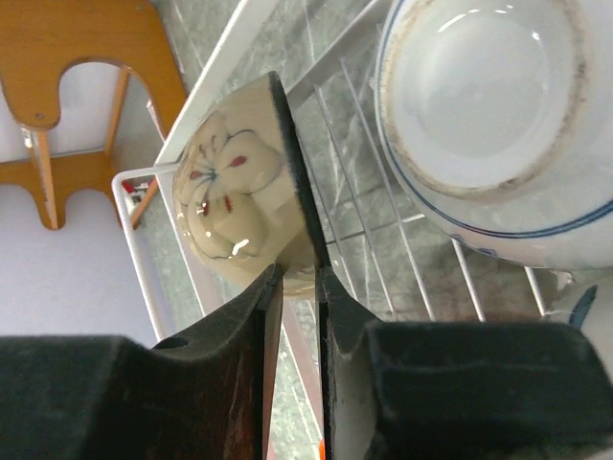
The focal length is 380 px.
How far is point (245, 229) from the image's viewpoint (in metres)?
0.134

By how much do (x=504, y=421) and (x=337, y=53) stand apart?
0.180 m

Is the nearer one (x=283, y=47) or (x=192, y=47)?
(x=283, y=47)

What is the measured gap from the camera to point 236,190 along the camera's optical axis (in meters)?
0.134

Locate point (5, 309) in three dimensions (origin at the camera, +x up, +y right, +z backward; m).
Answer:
(-0.158, -0.595, -0.718)

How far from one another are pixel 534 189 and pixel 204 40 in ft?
1.276

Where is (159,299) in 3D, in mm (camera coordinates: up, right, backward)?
(-166, -354, -861)

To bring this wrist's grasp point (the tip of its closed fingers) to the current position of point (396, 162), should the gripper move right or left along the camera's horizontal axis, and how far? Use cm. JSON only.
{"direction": "right", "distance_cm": 2.9}

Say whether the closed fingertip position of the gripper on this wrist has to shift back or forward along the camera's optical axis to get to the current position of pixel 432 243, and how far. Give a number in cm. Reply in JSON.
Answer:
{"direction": "forward", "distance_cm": 7.7}

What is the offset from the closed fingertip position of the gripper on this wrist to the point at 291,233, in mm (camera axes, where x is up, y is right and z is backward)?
(15, -4, 20)

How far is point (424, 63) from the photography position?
0.089 metres

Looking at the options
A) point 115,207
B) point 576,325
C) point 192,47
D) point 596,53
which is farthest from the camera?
point 115,207

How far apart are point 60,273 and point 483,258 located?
0.847 metres

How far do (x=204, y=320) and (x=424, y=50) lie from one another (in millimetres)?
82

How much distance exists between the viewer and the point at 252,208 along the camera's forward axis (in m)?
0.132

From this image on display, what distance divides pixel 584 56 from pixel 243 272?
0.116 meters

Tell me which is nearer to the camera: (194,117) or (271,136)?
(271,136)

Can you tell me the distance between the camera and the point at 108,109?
0.671 m

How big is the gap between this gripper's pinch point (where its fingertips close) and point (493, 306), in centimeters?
11.9

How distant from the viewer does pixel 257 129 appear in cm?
13.5

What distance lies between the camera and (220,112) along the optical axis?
14.8cm

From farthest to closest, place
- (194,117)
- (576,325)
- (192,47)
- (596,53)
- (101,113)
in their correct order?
1. (101,113)
2. (192,47)
3. (194,117)
4. (576,325)
5. (596,53)

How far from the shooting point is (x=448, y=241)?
0.714 ft

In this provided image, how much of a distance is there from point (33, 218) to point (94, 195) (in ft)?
0.408

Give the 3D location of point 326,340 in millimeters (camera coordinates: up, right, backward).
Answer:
(-28, 3, -93)

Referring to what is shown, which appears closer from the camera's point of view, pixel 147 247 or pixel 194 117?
pixel 194 117

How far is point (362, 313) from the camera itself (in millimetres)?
93
